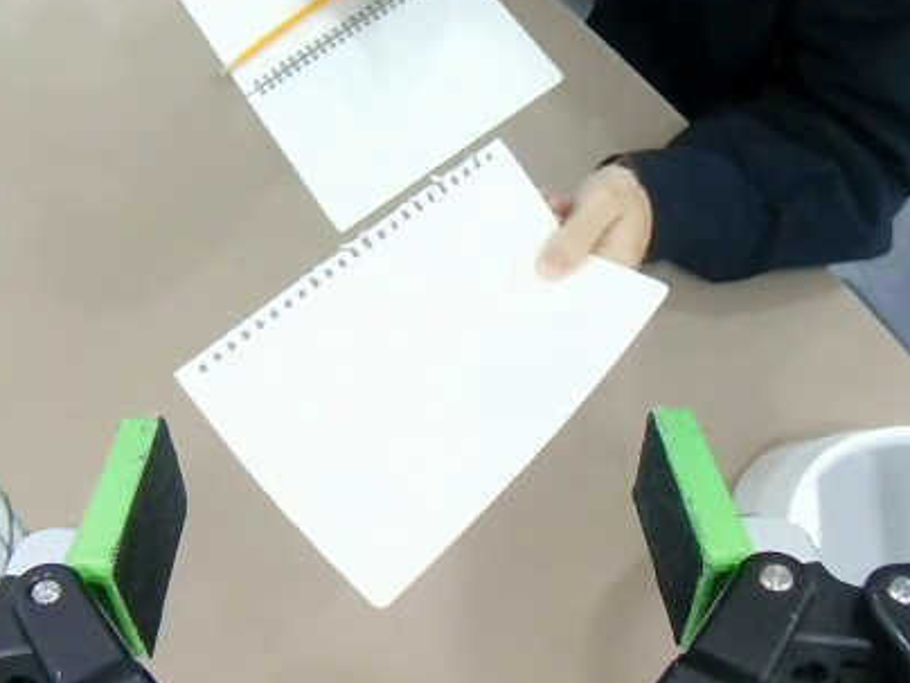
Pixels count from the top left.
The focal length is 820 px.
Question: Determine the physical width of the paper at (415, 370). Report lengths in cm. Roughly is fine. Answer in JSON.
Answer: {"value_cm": 28}

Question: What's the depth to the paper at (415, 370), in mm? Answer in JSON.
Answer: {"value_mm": 577}

